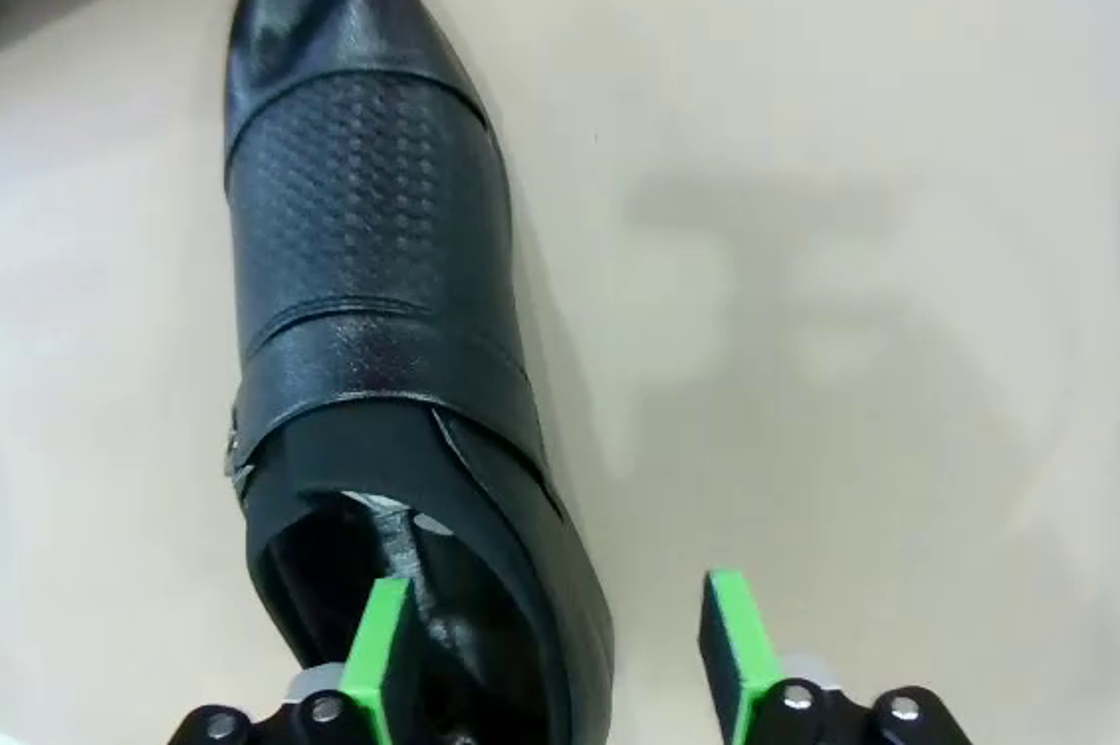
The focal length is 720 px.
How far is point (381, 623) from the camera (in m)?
0.120
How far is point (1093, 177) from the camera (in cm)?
17.9
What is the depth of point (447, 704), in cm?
15.2
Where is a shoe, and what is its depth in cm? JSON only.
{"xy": [389, 458], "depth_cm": 13.5}
